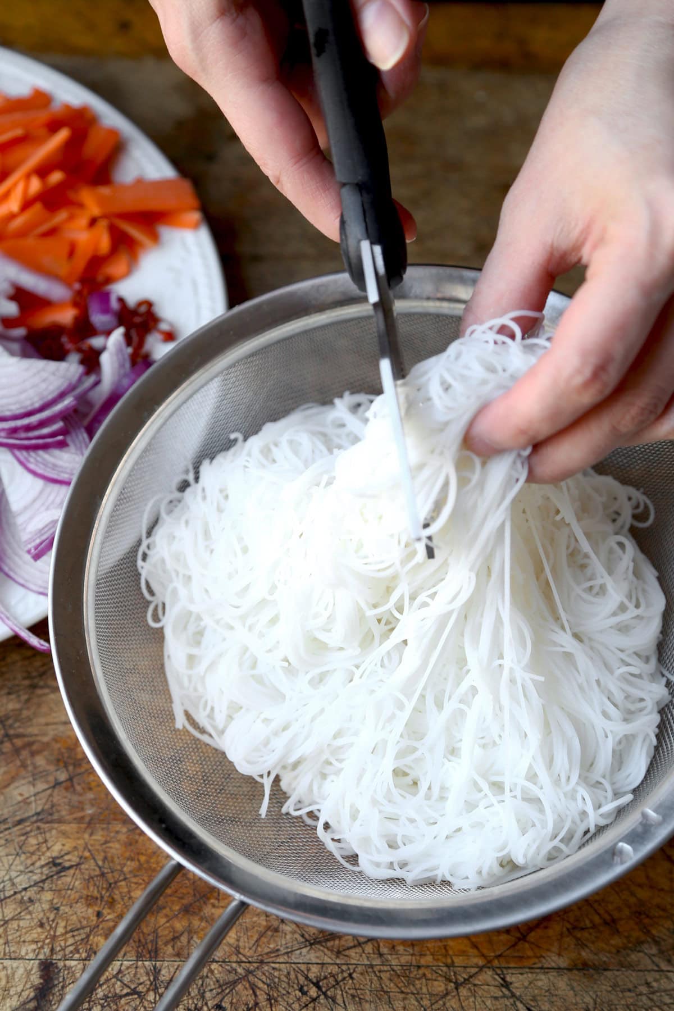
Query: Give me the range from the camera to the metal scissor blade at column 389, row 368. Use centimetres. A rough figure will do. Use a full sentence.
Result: From where the picture was taken, the metal scissor blade at column 389, row 368 is about 37 centimetres away.
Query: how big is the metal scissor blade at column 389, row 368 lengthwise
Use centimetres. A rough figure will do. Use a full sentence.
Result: In real life, the metal scissor blade at column 389, row 368 is about 9 centimetres long.
